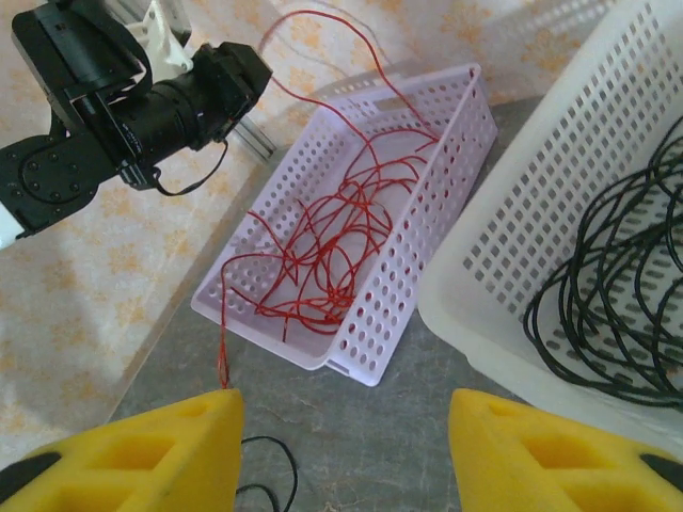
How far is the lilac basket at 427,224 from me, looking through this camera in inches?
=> 15.2
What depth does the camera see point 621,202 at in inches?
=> 12.4
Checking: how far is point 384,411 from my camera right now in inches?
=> 14.0
